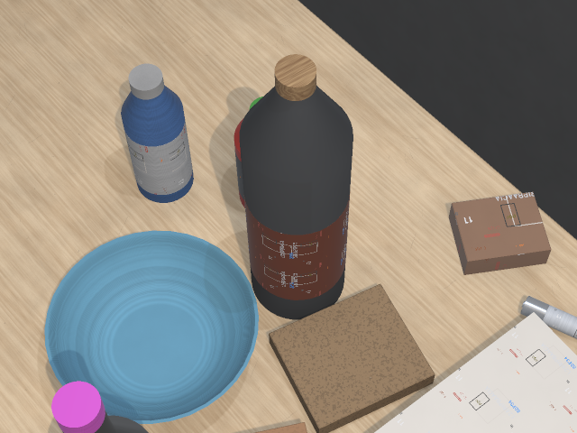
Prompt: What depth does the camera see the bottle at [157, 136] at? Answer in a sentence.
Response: I'd estimate 40.1in.

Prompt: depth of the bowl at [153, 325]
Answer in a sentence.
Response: The camera is 40.9in from the bowl at [153, 325].

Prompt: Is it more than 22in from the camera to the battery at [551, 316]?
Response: yes

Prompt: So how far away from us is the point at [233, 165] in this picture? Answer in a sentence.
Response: The camera is 44.7in from the point at [233, 165].

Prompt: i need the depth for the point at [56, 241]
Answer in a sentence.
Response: I'd say 43.0in.

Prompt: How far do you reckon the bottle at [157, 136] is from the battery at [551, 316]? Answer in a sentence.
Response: I get 15.4in.

